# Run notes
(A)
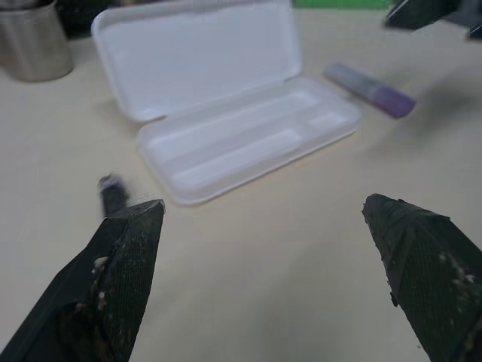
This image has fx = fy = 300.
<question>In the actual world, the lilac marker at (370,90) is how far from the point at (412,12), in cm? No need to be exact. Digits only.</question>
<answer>12</answer>
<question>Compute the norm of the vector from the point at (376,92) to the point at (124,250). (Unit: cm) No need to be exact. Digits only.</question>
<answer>34</answer>
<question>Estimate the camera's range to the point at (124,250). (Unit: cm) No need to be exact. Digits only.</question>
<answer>7</answer>
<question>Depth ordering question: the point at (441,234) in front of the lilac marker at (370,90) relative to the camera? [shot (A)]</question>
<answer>Yep.</answer>
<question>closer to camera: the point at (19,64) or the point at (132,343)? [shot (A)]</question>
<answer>point at (132,343)</answer>
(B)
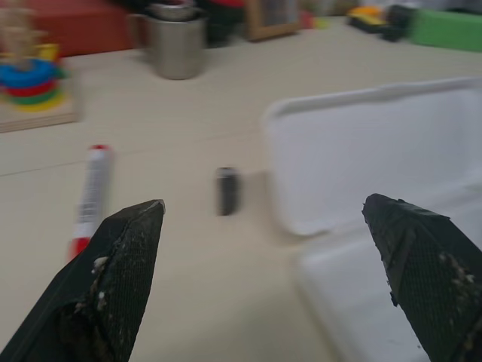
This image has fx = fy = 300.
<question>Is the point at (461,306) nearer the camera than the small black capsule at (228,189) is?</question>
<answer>Yep.</answer>
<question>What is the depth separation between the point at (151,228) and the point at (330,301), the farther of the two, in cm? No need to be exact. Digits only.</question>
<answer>9</answer>
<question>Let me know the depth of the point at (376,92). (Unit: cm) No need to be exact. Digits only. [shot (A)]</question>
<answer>33</answer>
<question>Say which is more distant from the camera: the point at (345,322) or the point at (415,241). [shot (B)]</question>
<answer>point at (345,322)</answer>
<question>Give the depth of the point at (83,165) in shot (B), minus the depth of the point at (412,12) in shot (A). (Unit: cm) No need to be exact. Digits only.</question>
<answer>4</answer>
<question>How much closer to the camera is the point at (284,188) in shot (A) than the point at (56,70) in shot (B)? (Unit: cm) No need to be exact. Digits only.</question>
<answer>8</answer>
